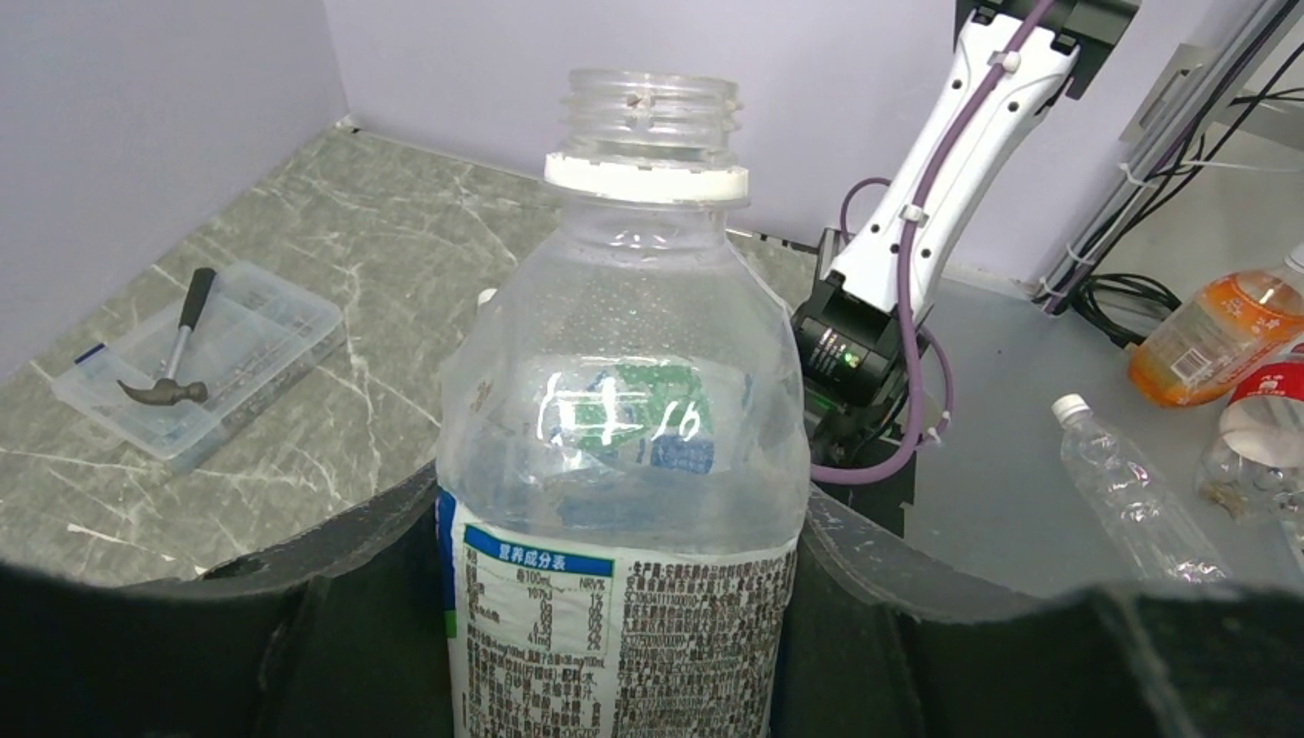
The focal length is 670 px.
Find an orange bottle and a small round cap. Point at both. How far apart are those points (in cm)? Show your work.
Orange bottle: pixel (1238, 322), depth ≈ 66.2 cm
Small round cap: pixel (1071, 403), depth ≈ 68.8 cm
Offset across the image ≈ 17.5 cm
Depth offset = 68.8 − 66.2 = 2.6 cm
Distance = √(offset across the image² + depth offset²) = √(17.5² + 2.6²) = 17.7 cm
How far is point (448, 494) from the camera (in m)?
0.09
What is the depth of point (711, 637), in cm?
9.0
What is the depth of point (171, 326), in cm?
60.1
